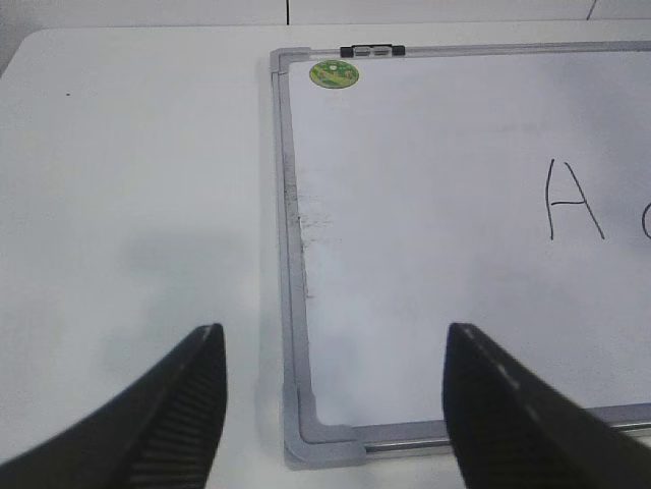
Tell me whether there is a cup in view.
No, there is no cup in view.

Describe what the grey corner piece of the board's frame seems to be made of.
The grey corner piece seems to be made of plastic.

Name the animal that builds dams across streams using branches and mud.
The beaver builds dams across streams using branches and mud.

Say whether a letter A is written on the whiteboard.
Yes, it is.

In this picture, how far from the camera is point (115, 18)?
58.5 centimeters.

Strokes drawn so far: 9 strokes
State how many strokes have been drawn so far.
9 strokes

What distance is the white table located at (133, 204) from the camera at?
41.8 centimeters.

